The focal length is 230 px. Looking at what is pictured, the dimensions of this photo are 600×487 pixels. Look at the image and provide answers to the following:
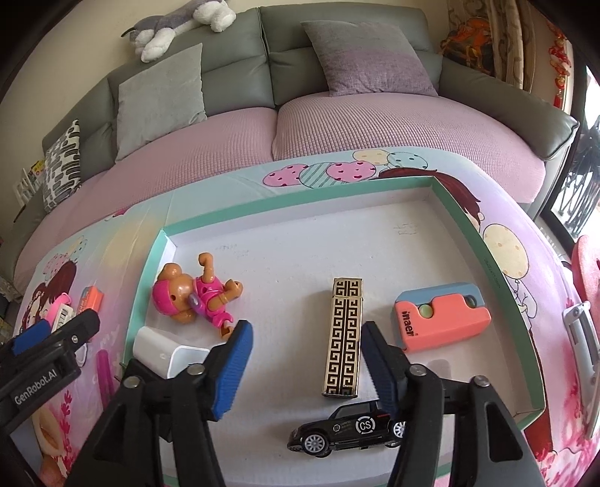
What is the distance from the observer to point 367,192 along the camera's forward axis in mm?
207

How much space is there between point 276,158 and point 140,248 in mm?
293

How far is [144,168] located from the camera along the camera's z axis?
0.448 m

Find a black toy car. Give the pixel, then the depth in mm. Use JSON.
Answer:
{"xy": [349, 431], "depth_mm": 90}

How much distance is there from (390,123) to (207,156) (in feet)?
1.237

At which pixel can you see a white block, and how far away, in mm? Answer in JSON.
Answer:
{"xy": [169, 354], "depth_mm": 111}

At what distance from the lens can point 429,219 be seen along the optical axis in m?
0.199

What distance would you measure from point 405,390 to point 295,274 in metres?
0.133

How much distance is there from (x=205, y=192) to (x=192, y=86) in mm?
629

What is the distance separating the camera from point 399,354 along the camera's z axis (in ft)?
0.261

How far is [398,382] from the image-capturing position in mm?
65

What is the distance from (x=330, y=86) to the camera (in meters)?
0.559

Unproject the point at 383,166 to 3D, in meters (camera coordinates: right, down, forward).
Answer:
(0.102, -0.127, 0.267)

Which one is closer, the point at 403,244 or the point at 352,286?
the point at 352,286

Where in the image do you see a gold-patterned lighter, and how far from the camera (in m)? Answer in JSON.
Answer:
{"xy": [345, 337], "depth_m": 0.134}

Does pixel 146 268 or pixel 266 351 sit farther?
pixel 146 268

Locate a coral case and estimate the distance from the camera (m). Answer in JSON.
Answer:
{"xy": [443, 318], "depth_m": 0.124}

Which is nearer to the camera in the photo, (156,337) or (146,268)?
(156,337)

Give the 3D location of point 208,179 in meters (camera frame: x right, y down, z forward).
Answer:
(-0.151, -0.134, 0.323)

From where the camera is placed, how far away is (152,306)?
17.8 centimetres

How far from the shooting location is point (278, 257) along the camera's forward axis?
0.198 m
